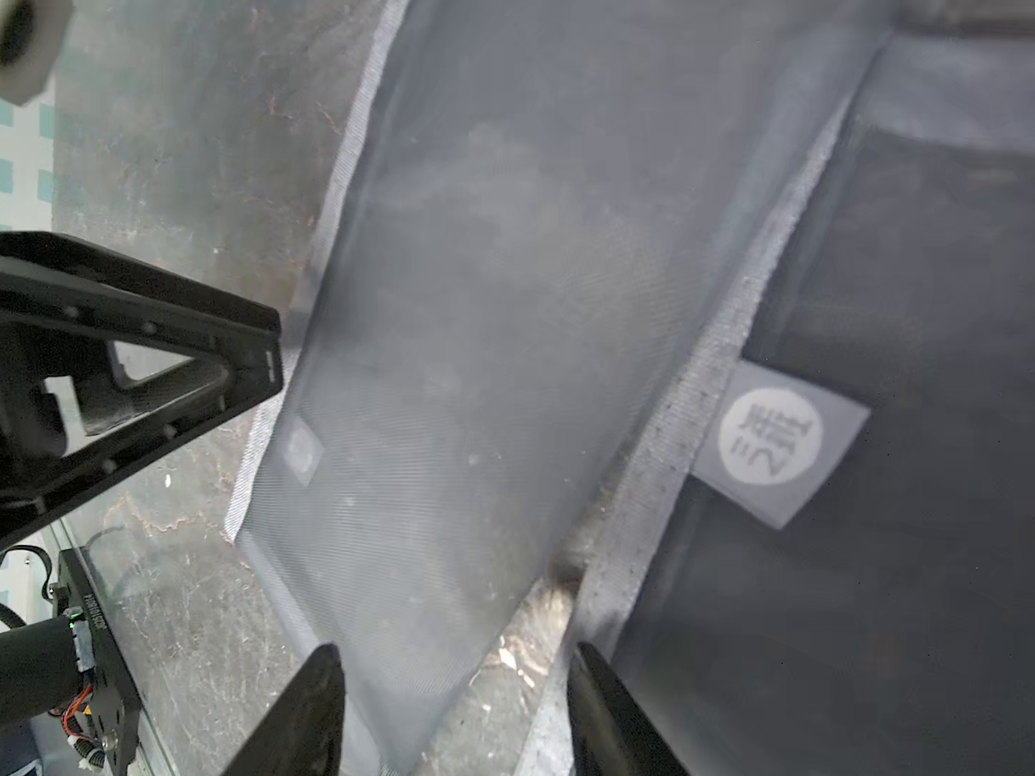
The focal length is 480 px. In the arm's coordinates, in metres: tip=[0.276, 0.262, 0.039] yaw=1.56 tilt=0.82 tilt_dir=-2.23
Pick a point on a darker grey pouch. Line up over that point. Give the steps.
Darker grey pouch: pixel (929, 588)
Going straight down, the gripper lands at: (539, 633)
Offset right in the picture: about 0.069 m
Offset up in the picture: about 0.026 m
Picture right, in the arm's axes = (cos(yaw), sin(yaw)) = (cos(1.56), sin(1.56)) = (0.011, 1.000)
Picture up, in the arm's axes = (-sin(yaw), cos(yaw)) = (-1.000, 0.011)
Move = offset right * picture right + offset up * picture up = 0.069 * (0.011, 1.000) + 0.026 * (-1.000, 0.011) = (-0.025, 0.069) m
Goal = tip + move = (0.276, 0.262) + (-0.025, 0.069) = (0.251, 0.331) m
Distance to move = sqrt((-0.025)^2 + 0.069^2) = 0.073 m
Lined up already (within 0.02 m)? 0.073 >= 0.02, so no
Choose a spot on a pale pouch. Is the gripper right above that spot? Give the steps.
Pale pouch: pixel (488, 293)
Going straight down, the gripper lands at: (539, 633)
Offset right in the picture: about -0.014 m
Offset up in the picture: about 0.080 m
Picture right, in the arm's axes = (cos(yaw), sin(yaw)) = (cos(1.56), sin(1.56)) = (0.011, 1.000)
Picture up, in the arm's axes = (-sin(yaw), cos(yaw)) = (-1.000, 0.011)
Move = offset right * picture right + offset up * picture up = -0.014 * (0.011, 1.000) + 0.080 * (-1.000, 0.011) = (-0.080, -0.013) m
Goal = tip + move = (0.276, 0.262) + (-0.080, -0.013) = (0.196, 0.249) m
Distance to move = sqrt((-0.080)^2 + (-0.013)^2) = 0.081 m
Lined up (within 0.02 m)? 0.081 >= 0.02, so no
